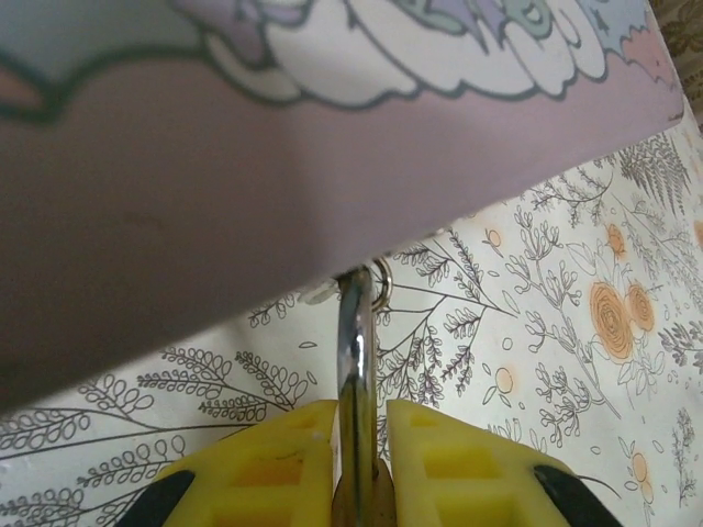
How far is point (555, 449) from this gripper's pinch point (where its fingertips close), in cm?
9.8

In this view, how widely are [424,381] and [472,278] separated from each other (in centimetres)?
4.6

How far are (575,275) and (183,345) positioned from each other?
0.178m

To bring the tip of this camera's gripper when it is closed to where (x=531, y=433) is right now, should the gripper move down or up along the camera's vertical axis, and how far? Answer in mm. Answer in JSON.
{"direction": "down", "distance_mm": 25}

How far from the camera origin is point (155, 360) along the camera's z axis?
86mm

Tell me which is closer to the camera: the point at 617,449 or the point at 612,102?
the point at 612,102

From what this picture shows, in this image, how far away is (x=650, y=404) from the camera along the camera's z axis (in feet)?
0.683

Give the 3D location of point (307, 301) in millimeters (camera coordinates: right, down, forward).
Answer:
(-12, 10, 111)

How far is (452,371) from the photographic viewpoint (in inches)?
5.28

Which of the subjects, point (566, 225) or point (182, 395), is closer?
point (182, 395)

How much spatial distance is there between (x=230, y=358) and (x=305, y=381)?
0.065 ft

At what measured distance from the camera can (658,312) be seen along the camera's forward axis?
0.247 meters

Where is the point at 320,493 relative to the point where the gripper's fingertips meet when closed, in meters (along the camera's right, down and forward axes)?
(-0.007, -0.002, -0.033)

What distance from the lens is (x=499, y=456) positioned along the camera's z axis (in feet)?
0.220

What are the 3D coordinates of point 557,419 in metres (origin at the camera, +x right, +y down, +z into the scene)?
(0.076, 0.059, 0.160)

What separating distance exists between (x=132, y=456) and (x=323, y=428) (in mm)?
36

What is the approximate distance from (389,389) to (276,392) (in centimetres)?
3.4

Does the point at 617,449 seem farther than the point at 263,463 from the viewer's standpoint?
Yes

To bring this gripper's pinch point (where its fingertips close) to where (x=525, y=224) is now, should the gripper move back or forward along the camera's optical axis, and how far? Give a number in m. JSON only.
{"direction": "forward", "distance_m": 0.093}

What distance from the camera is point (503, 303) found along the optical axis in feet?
0.525

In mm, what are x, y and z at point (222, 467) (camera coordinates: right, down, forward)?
(-21, 31, 66)

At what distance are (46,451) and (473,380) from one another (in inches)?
4.45

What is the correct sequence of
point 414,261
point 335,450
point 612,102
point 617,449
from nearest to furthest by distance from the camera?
point 612,102 < point 335,450 < point 414,261 < point 617,449

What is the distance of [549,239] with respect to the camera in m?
0.195

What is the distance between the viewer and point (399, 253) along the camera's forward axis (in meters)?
0.135

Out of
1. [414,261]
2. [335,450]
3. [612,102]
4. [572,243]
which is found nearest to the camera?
[612,102]

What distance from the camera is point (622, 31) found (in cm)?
7.5
